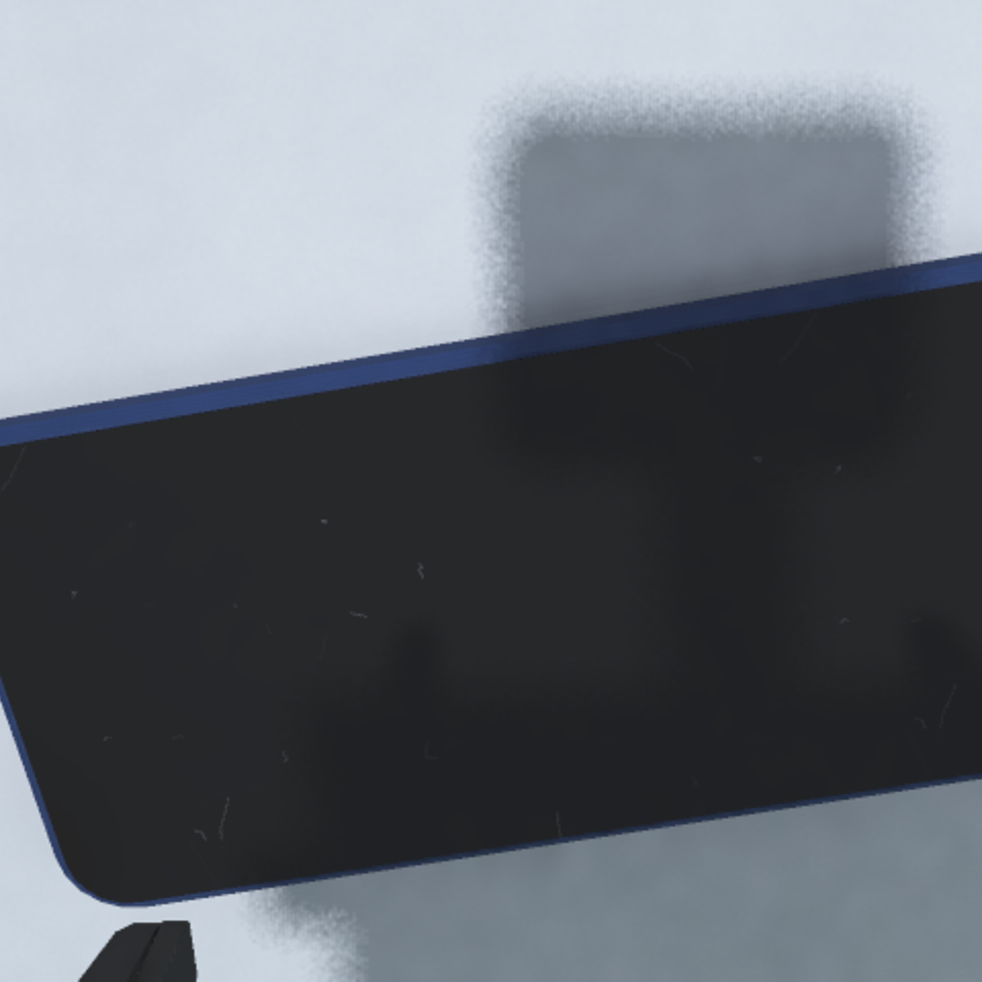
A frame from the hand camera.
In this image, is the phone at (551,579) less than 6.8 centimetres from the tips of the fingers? No
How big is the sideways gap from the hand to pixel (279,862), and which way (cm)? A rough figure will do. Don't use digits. Five centimetres left
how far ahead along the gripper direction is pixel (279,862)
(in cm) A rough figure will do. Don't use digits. Ten centimetres
